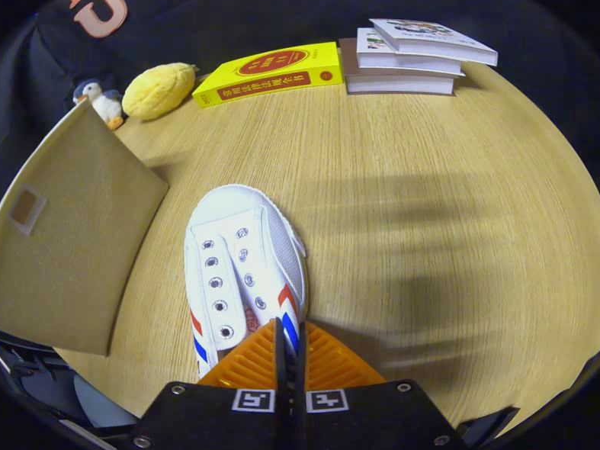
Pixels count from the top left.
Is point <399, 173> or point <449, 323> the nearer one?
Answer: Looks like point <449, 323>.
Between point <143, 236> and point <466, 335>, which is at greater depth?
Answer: The farther one is point <143, 236>.
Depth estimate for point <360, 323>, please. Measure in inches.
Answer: 6.3 inches or so.
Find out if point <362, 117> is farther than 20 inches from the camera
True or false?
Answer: False.
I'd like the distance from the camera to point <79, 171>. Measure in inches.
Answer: 6.4 inches, roughly.
